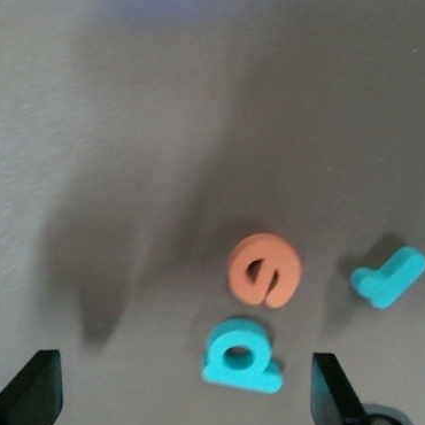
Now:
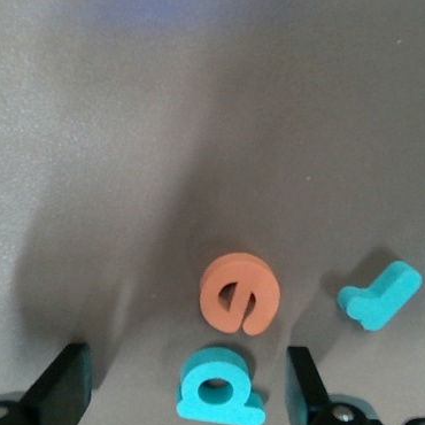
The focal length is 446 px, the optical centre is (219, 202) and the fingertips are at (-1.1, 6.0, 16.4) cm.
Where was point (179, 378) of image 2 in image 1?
[206, 346]
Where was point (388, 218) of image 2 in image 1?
[399, 208]
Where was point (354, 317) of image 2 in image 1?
[364, 296]
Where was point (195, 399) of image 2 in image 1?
[219, 365]
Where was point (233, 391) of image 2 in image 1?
[254, 358]
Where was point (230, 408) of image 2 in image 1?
[250, 374]
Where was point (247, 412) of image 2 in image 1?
[265, 379]
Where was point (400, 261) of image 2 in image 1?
[408, 246]
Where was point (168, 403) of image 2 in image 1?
[194, 368]
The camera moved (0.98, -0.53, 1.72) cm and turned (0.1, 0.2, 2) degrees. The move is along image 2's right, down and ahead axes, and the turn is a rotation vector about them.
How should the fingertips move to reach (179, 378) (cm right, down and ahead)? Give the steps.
Same point in image 1: (206, 346)
Lens distortion: small
With the camera's turn undone = (206, 346) rotated by (-0.1, -0.2, -2) degrees = (209, 347)
Parallax in y = 347 - 378 = -31 px
Pixels from centre = 347 - 202 = 145 px
Depth = (focal length * move down - pixels from centre * move ahead) / parallax = (446 * (-0.53) - 145 * 1.72) / (-31) = (-236.38 - 249.4) / (-31) = -485.78 / (-31) = 15.7 cm
Right of the camera = (x - centre x) * depth / focal length = (179 - 219) * 15.7 / 446 = -1.4 cm
Down from the camera = (y - centre y) * depth / focal length = (378 - 202) * 15.7 / 446 = 6.2 cm
Offset = (right, down, depth) - fingertips = (-1.4, 6.2, 15.7) - (-1.1, 6.0, 16.4) = (-0.3, 0.2, -0.7) cm
If I closed now, would that point be between the fingertips? yes
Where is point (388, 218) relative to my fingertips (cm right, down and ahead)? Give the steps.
Same point in image 1: (399, 208)
Lens distortion: small, but the shift is too small to rely on once the turn is undone
Depth: about 14.6 cm
Right of the camera = (x - centre x) * depth / focal length = (388 - 219) * 14.6 / 446 = 5.5 cm
Down from the camera = (y - centre y) * depth / focal length = (218 - 202) * 14.6 / 446 = 0.5 cm
Offset = (right, down, depth) - fingertips = (5.5, 0.5, 14.6) - (-1.1, 6.0, 16.4) = (6.6, -5.5, -1.8) cm
If I closed now, would that point be between the fingertips? no
